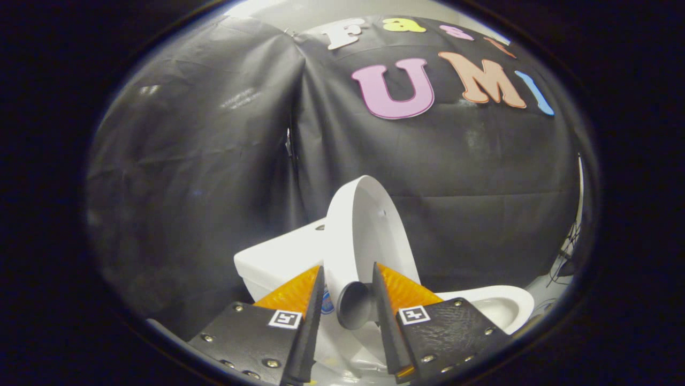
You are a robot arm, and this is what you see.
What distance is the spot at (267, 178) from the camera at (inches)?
19.7 inches
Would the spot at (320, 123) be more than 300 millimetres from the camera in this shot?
Yes
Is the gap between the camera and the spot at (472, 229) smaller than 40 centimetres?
No
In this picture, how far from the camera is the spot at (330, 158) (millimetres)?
641 millimetres
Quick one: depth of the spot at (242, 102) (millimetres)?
403 millimetres
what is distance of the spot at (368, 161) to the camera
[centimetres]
64.4 centimetres
